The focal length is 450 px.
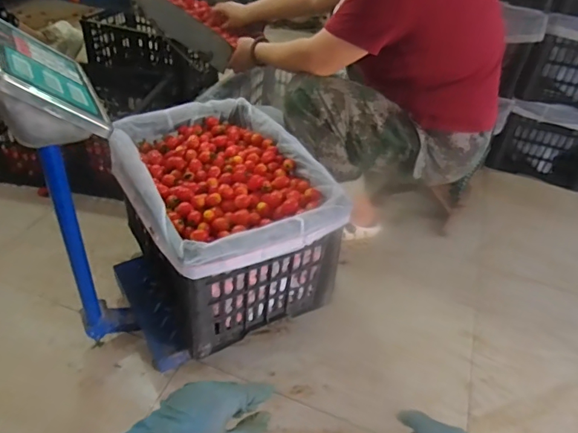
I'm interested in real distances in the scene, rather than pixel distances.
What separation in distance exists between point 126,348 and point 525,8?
1444mm

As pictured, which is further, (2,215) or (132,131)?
(2,215)

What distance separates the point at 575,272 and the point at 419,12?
2.822 ft

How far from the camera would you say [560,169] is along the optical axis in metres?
1.64

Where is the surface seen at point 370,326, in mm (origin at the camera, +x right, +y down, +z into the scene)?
(197, 266, 1091)

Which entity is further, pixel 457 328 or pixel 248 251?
pixel 457 328

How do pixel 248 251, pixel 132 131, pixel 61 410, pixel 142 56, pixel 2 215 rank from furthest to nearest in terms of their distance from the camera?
pixel 142 56 > pixel 2 215 > pixel 132 131 > pixel 61 410 > pixel 248 251

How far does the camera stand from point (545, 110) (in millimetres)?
1539

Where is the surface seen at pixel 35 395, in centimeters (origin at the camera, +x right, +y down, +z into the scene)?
(-50.6, 35.9, 90.0)

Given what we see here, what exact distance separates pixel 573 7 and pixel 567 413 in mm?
1138

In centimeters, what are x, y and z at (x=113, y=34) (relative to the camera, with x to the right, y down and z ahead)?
(-74.8, -77.7, 192.1)

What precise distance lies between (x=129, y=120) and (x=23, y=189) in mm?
589

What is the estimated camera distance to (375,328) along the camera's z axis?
1086 mm

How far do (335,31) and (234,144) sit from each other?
33.5 centimetres

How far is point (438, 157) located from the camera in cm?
111.3

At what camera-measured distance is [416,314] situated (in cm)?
113.4

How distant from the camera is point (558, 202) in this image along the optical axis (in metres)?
1.59

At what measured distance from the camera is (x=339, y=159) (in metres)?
1.16

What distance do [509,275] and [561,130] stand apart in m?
0.66

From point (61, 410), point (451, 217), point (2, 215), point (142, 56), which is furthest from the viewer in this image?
point (142, 56)

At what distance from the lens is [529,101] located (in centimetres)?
153.3

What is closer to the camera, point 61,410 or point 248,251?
point 248,251

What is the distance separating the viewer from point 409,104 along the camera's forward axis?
105.2 cm
